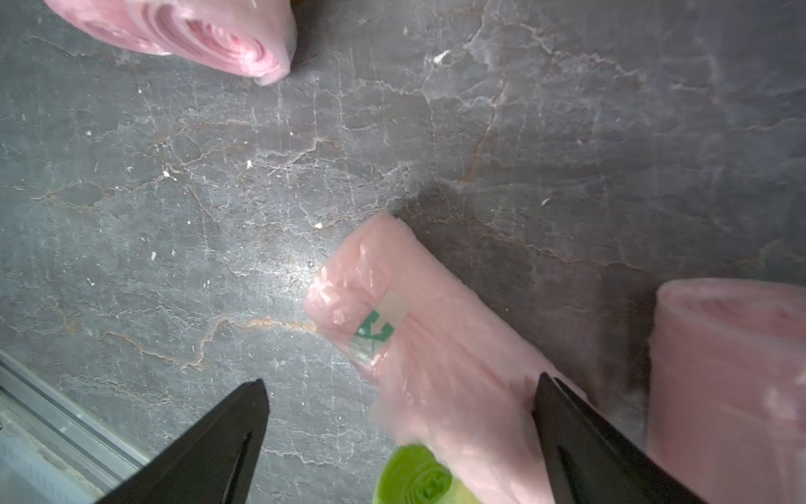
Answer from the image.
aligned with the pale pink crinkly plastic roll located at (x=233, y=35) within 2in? No.
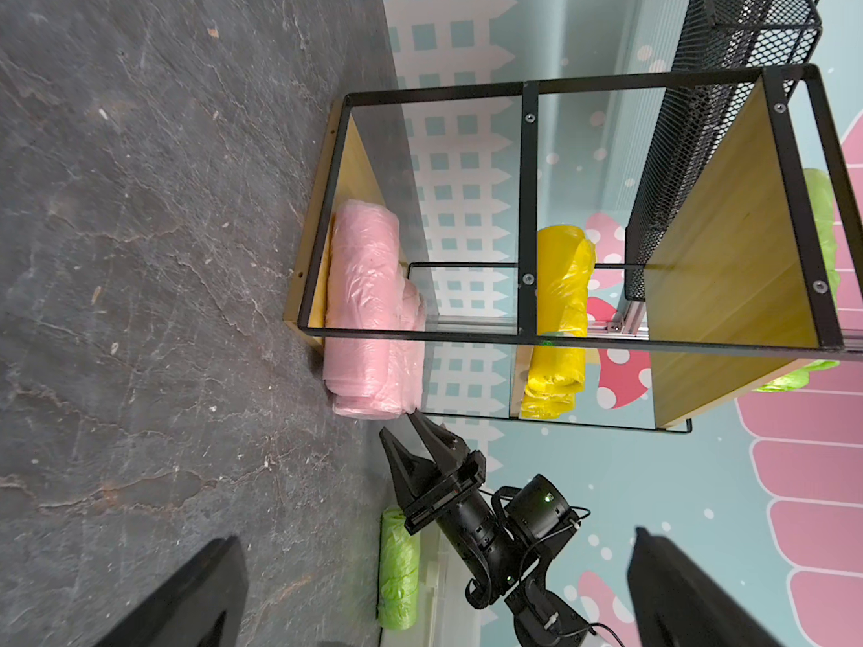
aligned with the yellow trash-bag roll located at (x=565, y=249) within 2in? No.
